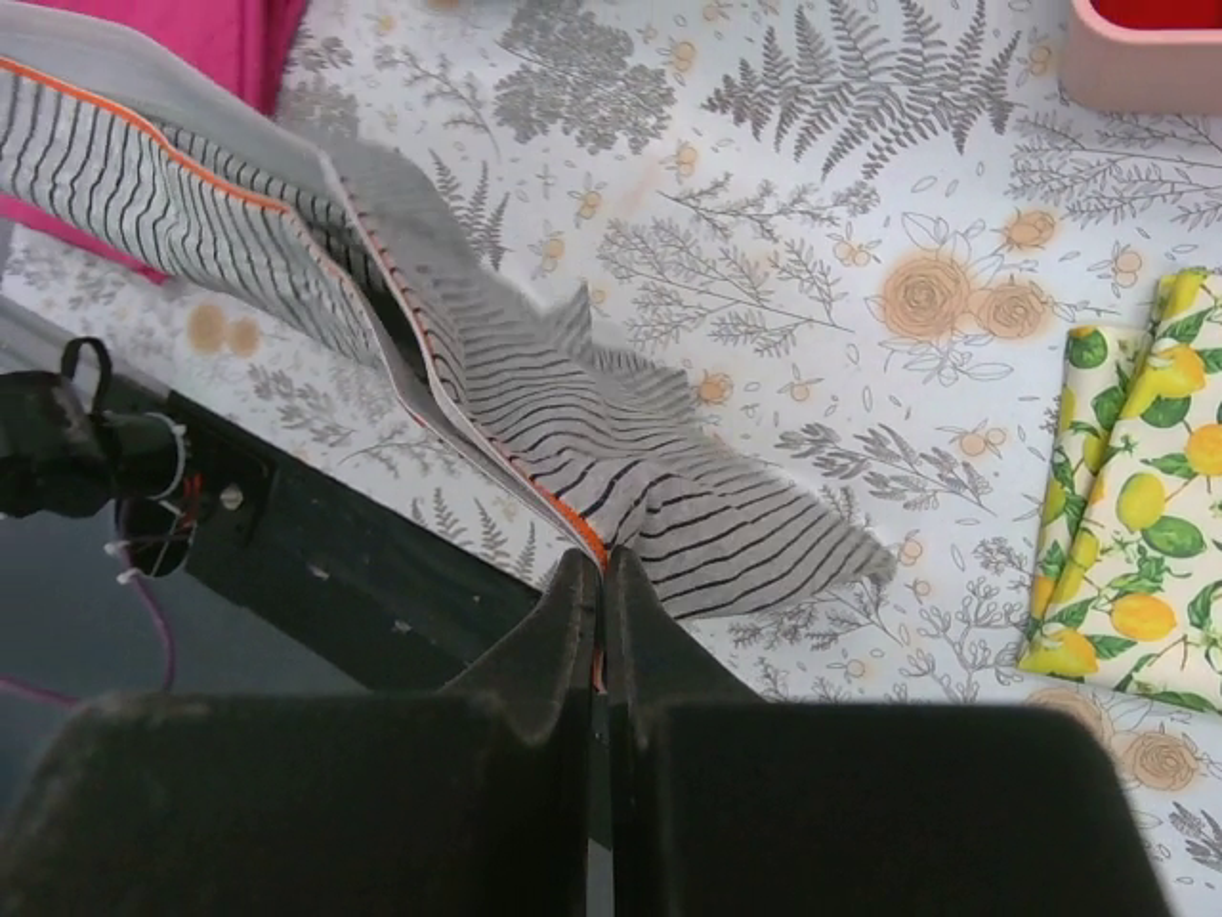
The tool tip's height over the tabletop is 10.7 inches.
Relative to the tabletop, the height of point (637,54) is 0.0 inches.
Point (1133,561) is 0.7 inches above the tabletop.
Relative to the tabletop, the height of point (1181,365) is 1.1 inches.
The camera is 16.1 inches above the tabletop.
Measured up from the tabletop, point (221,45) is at 1.2 inches.
